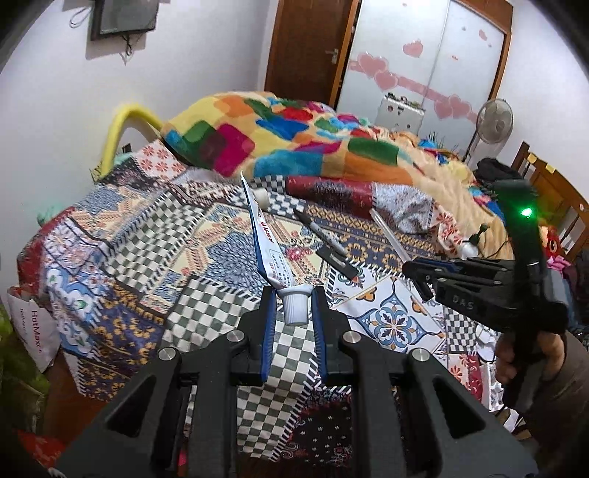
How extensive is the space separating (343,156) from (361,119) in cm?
72.9

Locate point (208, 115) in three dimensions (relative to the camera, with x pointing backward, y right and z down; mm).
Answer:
(-626, -282, -400)

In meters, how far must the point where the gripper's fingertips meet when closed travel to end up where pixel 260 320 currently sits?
0.044

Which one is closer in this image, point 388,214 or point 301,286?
point 301,286

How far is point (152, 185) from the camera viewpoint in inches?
17.13

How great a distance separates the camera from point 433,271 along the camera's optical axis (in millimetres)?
192

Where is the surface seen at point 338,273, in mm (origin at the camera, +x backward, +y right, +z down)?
(-342, 67, 57)

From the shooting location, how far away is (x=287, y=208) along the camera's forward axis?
0.434m

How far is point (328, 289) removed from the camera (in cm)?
32.0

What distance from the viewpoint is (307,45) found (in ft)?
6.261

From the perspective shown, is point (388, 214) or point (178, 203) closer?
point (178, 203)

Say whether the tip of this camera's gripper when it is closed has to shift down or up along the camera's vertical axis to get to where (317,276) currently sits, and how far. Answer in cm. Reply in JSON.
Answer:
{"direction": "down", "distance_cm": 2.4}

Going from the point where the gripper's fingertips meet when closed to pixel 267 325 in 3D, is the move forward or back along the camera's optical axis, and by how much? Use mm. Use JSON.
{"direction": "back", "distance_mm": 43}

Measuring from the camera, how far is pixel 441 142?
1.750 meters

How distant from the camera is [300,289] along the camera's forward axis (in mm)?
124

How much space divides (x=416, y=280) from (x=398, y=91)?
2.099m

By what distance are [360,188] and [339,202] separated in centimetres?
6.1

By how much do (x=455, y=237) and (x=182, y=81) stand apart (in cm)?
175.3

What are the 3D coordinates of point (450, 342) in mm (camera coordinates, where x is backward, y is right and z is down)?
(-267, 248, 167)

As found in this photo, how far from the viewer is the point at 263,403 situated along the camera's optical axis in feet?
0.750

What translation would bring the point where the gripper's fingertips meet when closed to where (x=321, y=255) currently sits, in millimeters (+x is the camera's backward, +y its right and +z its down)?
(-230, 43, -5)

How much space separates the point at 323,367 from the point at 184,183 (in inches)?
18.73

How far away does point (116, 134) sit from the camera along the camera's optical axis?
0.799m

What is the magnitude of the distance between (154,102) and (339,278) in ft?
4.840

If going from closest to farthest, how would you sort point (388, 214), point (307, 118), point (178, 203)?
point (178, 203)
point (388, 214)
point (307, 118)

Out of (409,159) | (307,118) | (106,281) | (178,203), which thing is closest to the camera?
(106,281)

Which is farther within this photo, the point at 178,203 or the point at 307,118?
the point at 307,118
